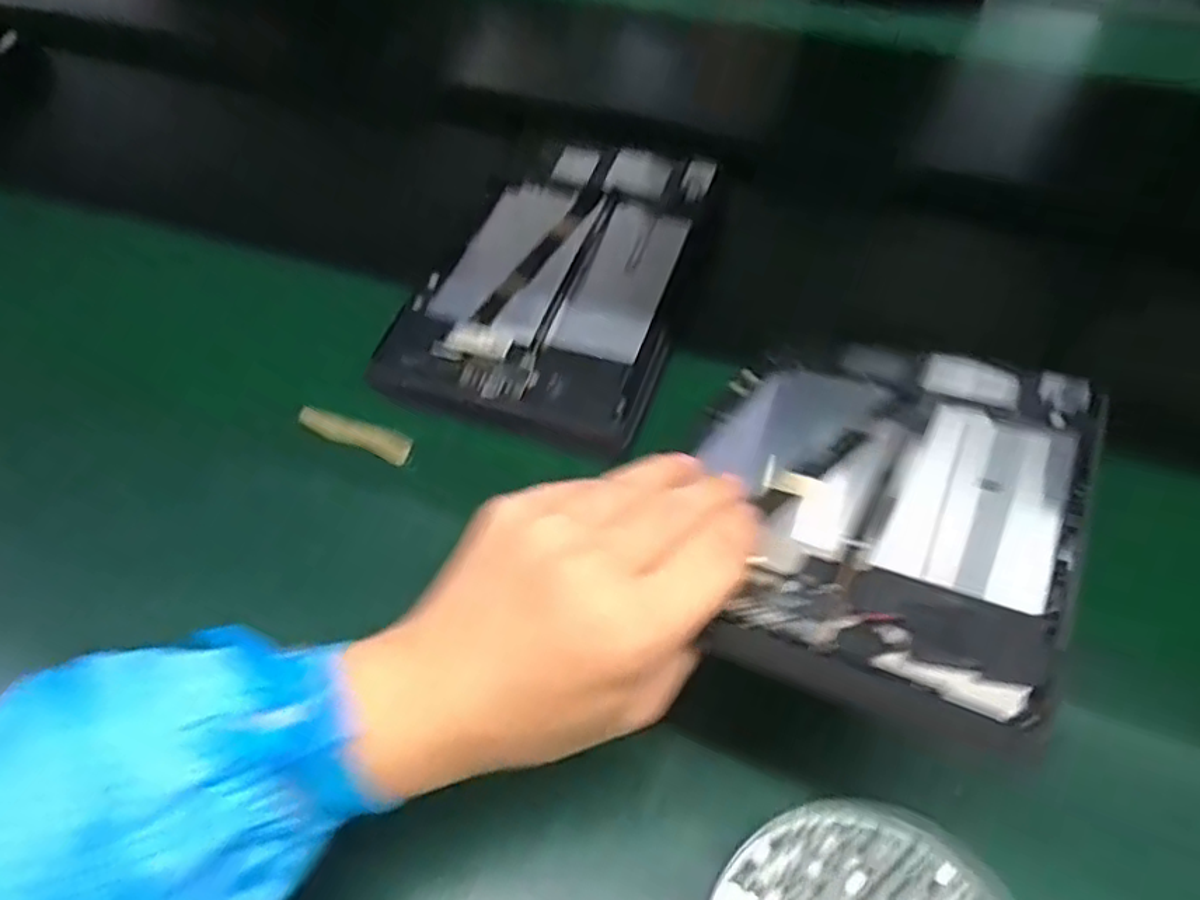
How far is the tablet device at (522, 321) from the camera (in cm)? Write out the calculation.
Opposite edges: (614, 148), (510, 427)
Actual span: about 18.5 cm
Span in pixels = sqrt((614 - 510)^2 + (427 - 148)^2) = 298 px
Focal length: about 810 px
Distance = focal length * actual span / span in pixels = 810 * 18.5 / 298 = 50.3 cm
